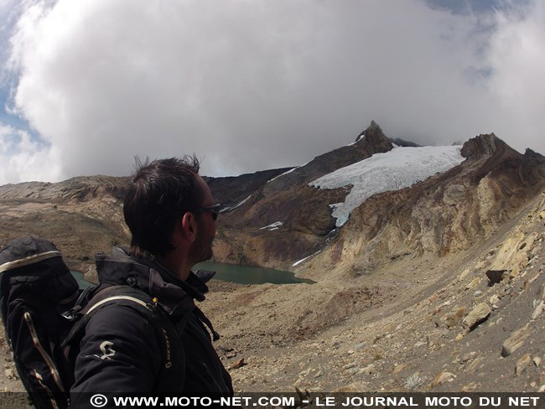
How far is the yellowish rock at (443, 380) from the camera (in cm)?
559.8
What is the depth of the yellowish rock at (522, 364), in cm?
475.8
